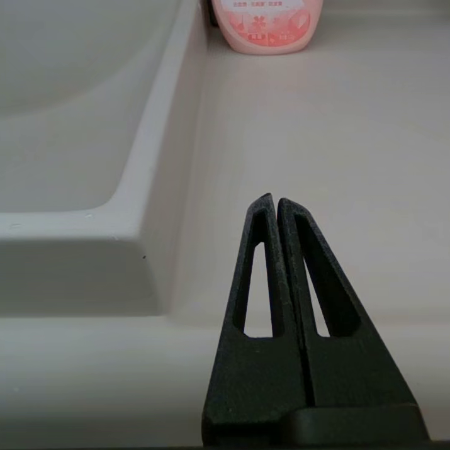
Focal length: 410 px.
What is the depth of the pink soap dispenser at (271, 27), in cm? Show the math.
Physical size ≈ 9.3 cm
Edge pixels: (219, 27), (316, 27)
Size in the image = 316 − 219 = 97 px
Distance = focal length × physical size ÷ size in the image = 410 × 9.3 ÷ 97 = 39.3 cm
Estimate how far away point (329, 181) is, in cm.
27.2
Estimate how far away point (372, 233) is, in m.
0.24
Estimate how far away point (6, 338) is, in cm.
18.7
